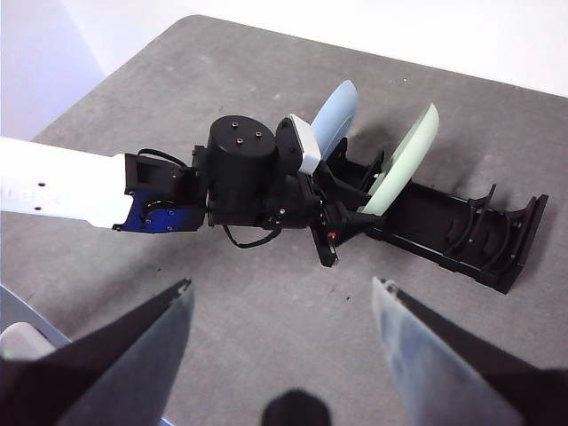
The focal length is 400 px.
1. Where in the image can you see the rack?
x=461, y=240
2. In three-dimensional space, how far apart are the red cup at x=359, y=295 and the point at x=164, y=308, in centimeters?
not visible
